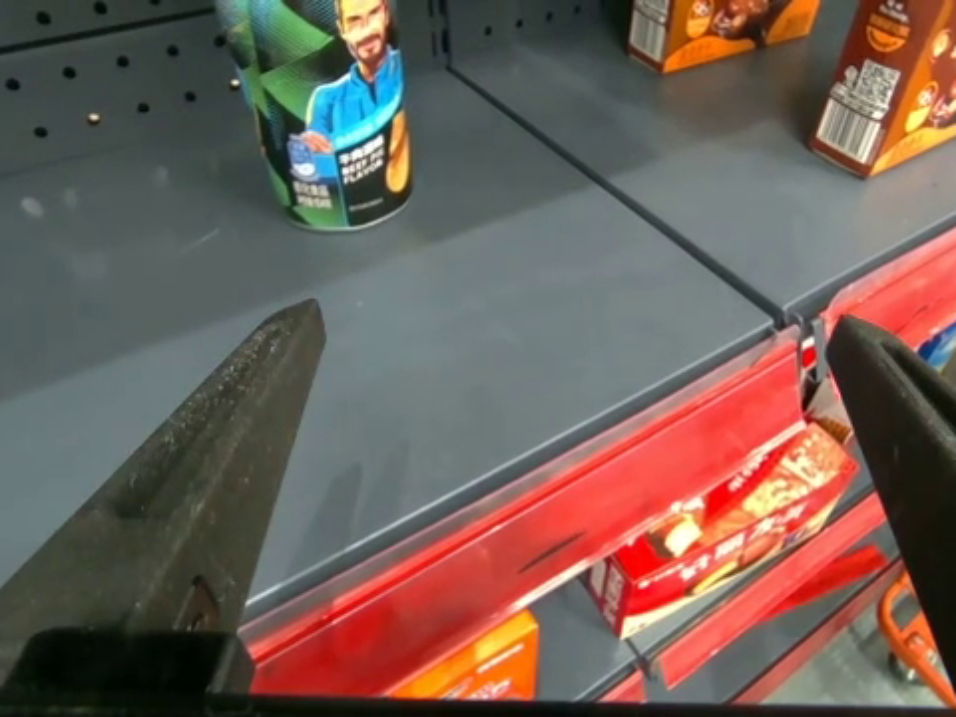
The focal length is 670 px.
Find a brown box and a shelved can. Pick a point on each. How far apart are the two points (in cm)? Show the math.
Brown box: pixel (690, 32), depth ≈ 40.4 cm
Shelved can: pixel (317, 58), depth ≈ 24.6 cm
Difference in the image plane ≈ 19.9 cm
Depth difference = 40.4 - 24.6 = 15.8 cm
Distance = √(difference in the image plane² + depth difference²) = √(19.9² + 15.8²) = 25.4 cm
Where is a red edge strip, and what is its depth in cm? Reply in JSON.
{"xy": [759, 598], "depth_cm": 63.3}
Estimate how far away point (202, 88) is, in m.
0.364
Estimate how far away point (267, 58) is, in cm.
25.1
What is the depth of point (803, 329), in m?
0.269
